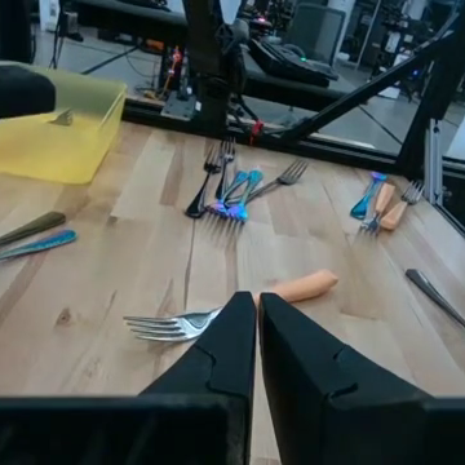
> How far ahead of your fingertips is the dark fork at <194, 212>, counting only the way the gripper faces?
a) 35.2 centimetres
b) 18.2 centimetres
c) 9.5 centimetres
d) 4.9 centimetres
a)
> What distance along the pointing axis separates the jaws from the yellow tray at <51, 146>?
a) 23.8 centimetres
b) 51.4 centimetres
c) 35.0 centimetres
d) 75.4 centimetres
c)
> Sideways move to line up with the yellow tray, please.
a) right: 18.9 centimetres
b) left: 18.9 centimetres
b)
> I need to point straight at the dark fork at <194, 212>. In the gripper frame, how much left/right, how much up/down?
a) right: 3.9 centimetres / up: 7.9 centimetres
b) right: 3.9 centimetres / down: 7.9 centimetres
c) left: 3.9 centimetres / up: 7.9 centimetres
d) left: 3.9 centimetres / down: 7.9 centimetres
d)
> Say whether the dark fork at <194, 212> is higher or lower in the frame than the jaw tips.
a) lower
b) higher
b)
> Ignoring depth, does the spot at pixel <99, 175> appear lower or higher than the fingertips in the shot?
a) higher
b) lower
a)
